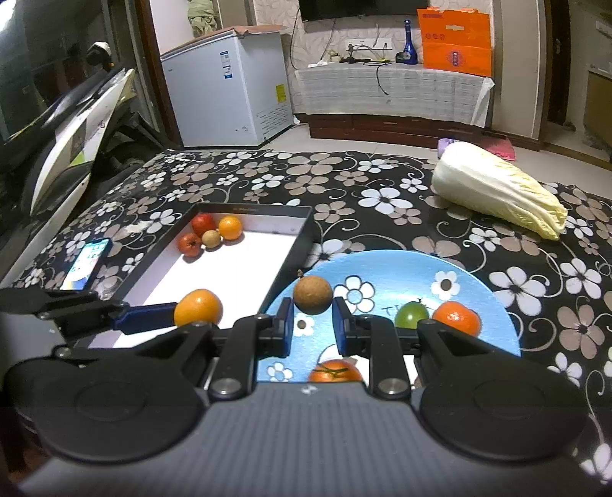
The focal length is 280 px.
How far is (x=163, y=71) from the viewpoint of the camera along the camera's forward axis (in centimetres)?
177.4

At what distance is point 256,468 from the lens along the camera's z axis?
0.034 m

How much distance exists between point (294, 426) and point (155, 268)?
1.062 feet

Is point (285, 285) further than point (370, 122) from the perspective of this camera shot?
No

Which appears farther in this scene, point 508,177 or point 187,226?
point 187,226

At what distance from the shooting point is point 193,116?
1948mm

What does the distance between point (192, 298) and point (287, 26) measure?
7.654 feet

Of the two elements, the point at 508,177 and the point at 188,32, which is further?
the point at 188,32

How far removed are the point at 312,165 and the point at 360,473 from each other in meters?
0.516

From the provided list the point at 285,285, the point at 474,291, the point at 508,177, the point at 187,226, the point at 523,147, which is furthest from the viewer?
the point at 523,147

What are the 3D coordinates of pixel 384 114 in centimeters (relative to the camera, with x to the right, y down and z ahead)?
(45.4, -74.4, 159.9)

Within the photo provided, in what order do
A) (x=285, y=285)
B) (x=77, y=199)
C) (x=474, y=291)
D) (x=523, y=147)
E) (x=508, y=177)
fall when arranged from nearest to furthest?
(x=474, y=291) < (x=285, y=285) < (x=508, y=177) < (x=77, y=199) < (x=523, y=147)

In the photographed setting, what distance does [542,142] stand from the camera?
1.485m

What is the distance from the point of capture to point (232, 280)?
30.5cm

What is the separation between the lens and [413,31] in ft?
4.717

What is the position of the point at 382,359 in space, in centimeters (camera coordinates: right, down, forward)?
(1.9, 3.3, 6.8)

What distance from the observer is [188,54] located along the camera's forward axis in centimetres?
159.6

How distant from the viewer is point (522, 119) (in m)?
1.468

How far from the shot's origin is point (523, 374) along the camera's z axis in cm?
5.0

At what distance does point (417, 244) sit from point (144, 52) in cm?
251.2

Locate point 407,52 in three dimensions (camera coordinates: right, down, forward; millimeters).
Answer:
(626, -1186, 1485)

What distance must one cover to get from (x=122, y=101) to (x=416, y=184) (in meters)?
1.286

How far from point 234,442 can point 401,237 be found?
315mm
